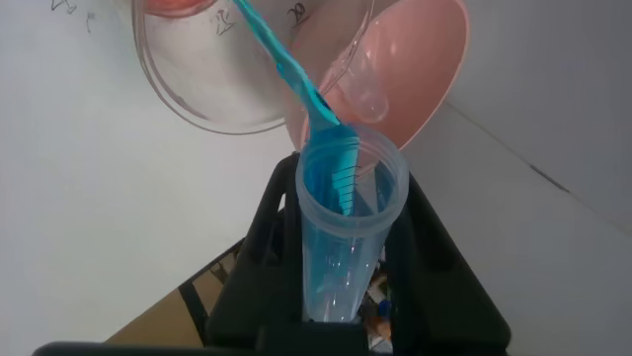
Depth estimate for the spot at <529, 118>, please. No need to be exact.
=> 13 inches.
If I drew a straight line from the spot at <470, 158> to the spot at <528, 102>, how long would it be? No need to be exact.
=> 5 inches.
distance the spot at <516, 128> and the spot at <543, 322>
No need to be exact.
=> 11 inches.
